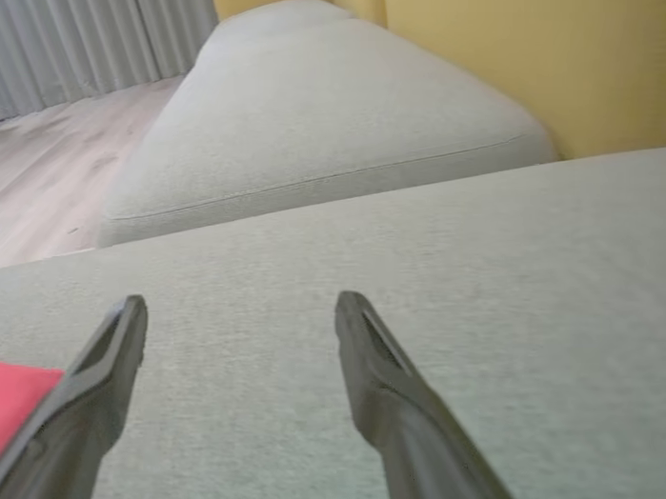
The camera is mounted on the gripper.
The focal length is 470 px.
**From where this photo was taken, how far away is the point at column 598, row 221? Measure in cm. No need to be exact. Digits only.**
30

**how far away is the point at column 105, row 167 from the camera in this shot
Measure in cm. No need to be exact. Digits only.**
182

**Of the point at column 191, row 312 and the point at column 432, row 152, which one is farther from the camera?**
point at column 432, row 152

